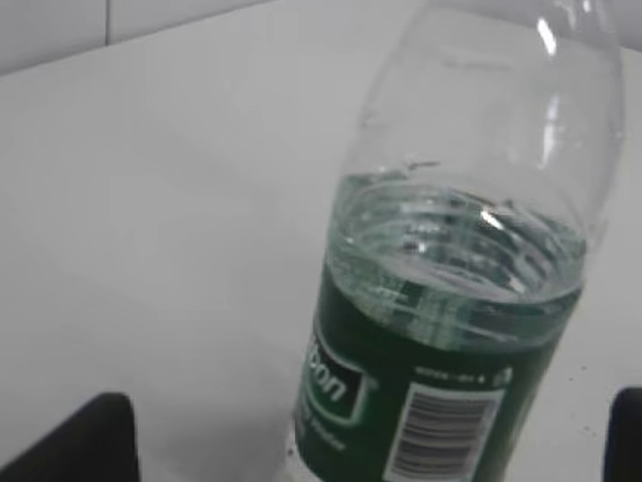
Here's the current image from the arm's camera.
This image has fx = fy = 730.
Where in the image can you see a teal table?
I can't spot any teal table.
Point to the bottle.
<451, 328>
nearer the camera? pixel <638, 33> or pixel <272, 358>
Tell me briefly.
The closer one is pixel <272, 358>.
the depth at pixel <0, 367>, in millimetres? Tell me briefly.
That's 232 mm.
